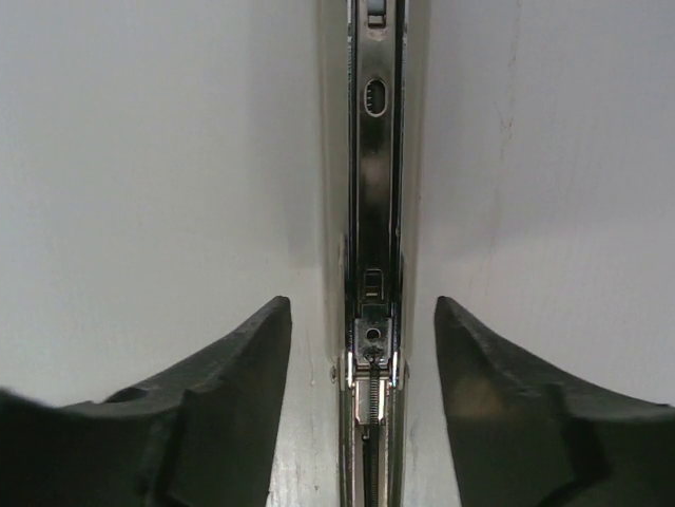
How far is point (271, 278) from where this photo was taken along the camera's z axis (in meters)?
0.16

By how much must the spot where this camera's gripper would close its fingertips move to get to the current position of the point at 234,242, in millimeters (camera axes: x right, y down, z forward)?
(-44, -21, 12)

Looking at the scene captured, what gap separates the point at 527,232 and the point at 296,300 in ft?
0.29

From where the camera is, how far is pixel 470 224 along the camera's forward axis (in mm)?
161

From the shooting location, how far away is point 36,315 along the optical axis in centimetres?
16.7

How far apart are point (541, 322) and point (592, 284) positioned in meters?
0.02

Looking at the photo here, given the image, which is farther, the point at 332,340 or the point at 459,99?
the point at 332,340

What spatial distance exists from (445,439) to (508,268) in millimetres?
75

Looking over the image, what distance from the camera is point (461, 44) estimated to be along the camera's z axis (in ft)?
0.48

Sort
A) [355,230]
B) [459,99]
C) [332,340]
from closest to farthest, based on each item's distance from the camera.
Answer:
[355,230] → [459,99] → [332,340]

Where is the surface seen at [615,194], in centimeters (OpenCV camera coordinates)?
(10.2, -2.1, 15.9)

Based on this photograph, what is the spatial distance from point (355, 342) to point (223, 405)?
2.83 inches

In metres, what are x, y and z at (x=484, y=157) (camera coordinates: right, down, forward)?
(0.051, -0.033, 0.155)

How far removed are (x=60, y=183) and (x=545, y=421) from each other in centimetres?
16.1

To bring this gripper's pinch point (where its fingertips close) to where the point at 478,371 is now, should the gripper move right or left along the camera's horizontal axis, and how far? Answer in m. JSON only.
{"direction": "right", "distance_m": 0.019}

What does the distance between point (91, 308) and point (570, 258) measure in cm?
17.6

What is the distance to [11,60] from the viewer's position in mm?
146

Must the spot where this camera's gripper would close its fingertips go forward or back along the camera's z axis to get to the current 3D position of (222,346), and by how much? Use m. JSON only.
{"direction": "back", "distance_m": 0.049}

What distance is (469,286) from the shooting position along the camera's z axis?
6.56 inches

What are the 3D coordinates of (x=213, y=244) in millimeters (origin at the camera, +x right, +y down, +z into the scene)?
(-43, -3, 161)

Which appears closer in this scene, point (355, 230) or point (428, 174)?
point (355, 230)

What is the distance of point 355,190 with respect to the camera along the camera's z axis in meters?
0.13

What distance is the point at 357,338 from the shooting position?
14.1cm

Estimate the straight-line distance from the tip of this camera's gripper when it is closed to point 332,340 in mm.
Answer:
28

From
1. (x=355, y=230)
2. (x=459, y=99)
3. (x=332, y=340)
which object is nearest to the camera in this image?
(x=355, y=230)

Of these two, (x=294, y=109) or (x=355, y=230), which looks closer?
(x=355, y=230)

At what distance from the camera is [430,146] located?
0.504 feet
